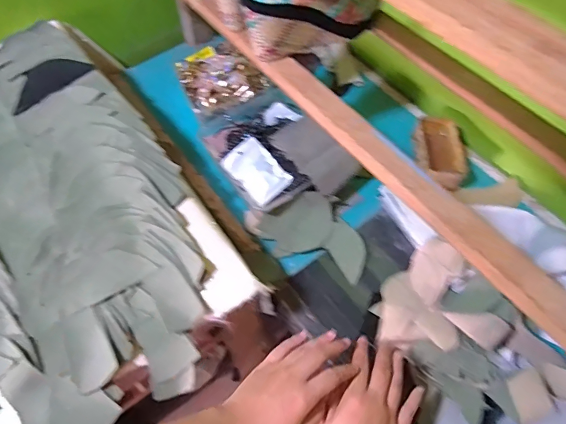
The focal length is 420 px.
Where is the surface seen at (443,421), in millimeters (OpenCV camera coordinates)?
(193, 252, 526)

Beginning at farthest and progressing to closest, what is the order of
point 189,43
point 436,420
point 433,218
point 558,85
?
1. point 189,43
2. point 436,420
3. point 433,218
4. point 558,85

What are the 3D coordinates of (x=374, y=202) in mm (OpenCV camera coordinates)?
(154, -17, 721)

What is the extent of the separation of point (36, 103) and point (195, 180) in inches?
10.94

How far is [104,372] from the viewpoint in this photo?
45.9 cm

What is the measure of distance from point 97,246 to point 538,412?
55.8 cm

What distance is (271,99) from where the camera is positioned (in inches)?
30.47

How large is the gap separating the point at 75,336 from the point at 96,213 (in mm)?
155

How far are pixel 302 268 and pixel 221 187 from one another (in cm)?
20.6

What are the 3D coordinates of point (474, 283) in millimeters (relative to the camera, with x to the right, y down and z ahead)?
(267, 100, 606)

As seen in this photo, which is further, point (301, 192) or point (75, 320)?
point (301, 192)

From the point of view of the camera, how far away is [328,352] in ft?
1.444

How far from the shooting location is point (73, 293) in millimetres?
493

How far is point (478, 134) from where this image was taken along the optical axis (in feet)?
2.497

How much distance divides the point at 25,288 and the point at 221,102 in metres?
0.427

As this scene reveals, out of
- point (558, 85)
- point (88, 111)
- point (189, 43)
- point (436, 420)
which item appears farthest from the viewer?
point (189, 43)

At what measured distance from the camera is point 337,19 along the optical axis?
1.707ft

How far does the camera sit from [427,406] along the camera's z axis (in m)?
0.536

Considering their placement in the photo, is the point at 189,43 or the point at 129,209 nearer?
the point at 129,209

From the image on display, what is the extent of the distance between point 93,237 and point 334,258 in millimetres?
347

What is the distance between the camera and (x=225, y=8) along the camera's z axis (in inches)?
20.49

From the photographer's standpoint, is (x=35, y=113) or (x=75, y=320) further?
(x=35, y=113)

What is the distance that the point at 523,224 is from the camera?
67.3 cm
